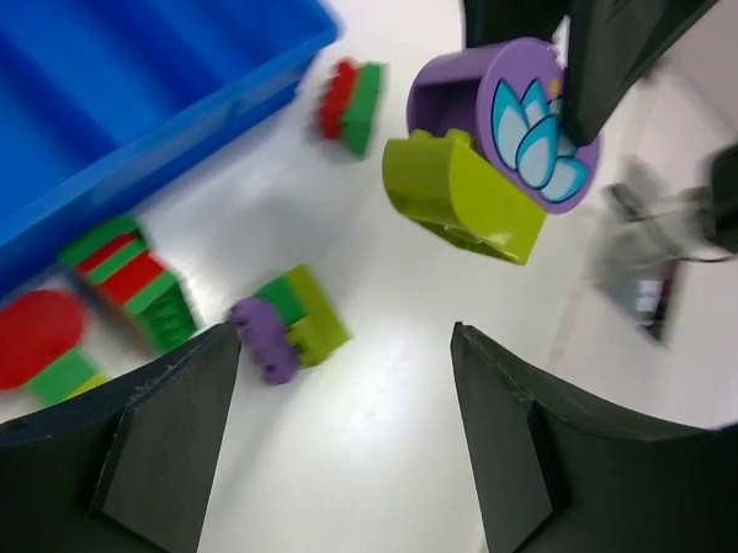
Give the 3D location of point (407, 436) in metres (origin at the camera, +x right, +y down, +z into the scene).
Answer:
(0.030, 0.125, 0.375)

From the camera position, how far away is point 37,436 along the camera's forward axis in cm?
6.8

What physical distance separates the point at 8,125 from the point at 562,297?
18.89 inches

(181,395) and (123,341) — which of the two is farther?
(123,341)

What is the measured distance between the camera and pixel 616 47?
14.7 centimetres

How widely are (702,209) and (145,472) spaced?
528 millimetres

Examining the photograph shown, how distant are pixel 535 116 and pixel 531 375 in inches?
3.17

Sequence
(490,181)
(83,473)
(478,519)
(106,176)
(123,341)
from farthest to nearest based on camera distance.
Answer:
(478,519), (123,341), (106,176), (490,181), (83,473)

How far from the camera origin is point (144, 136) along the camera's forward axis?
0.257m

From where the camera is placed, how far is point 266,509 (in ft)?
1.040

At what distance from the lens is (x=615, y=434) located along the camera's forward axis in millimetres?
64

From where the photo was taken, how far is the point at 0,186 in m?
0.291

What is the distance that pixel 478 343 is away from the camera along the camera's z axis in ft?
0.408

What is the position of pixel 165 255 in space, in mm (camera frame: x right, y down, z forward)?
(-139, -14, 328)

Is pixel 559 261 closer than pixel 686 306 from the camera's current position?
Yes

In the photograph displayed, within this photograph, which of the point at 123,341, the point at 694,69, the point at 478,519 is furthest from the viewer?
the point at 694,69

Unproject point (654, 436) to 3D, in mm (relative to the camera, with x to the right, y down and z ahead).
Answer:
(37, 20, 61)

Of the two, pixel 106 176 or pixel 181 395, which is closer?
pixel 181 395

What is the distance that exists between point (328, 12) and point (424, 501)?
36.5cm

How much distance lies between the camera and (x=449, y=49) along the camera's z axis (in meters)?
0.508

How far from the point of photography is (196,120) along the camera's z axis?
0.896 feet

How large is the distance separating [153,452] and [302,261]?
28.3 centimetres

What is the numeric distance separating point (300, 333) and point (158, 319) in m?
0.086
